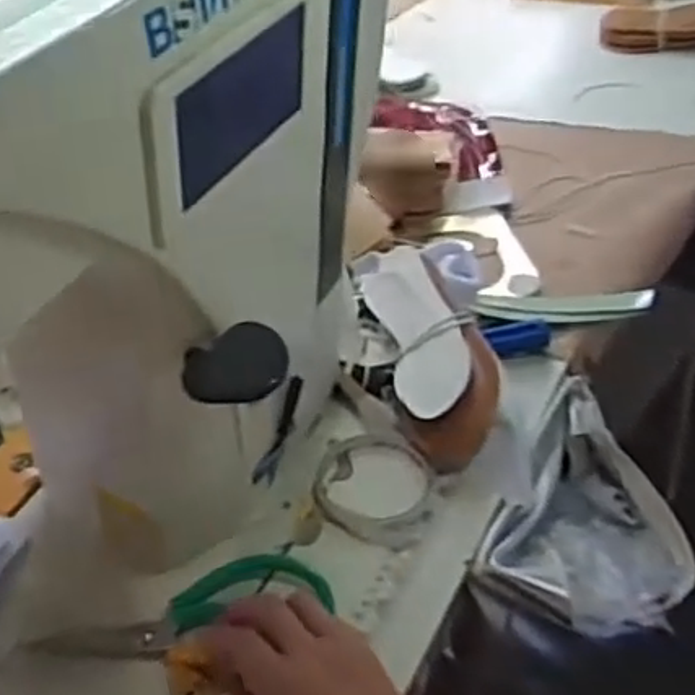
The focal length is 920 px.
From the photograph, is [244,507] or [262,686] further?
[244,507]

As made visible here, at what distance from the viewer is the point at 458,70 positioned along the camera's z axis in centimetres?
114.0

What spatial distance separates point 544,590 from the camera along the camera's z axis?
1.966 feet

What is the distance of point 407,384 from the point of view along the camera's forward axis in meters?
0.71

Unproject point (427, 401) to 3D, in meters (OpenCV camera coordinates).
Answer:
(0.056, 0.038, 0.670)

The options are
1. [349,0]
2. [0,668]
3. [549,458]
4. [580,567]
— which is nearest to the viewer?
[349,0]

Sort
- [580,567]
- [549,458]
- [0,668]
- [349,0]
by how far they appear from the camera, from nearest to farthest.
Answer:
[349,0] → [0,668] → [580,567] → [549,458]

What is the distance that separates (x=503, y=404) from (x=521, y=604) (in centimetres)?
13.8

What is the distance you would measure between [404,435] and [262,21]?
1.177ft

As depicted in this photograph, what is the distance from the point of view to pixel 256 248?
2.270ft

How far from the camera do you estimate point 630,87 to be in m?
1.06

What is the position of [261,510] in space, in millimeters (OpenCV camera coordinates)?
(-62, 115, 658)

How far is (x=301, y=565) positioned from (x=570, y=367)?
281 millimetres

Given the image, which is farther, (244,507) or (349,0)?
(244,507)

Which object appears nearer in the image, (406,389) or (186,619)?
(186,619)

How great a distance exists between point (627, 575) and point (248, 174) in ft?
1.23

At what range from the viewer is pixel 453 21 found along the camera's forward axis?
1245 mm

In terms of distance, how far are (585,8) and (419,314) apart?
2.355 feet

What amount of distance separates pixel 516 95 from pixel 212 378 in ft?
2.41

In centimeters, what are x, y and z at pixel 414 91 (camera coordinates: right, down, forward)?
(8.0, -30.8, 109.1)

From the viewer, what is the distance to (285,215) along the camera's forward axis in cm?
68.6

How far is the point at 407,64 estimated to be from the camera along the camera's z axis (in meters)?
1.17

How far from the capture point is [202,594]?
1.956 ft
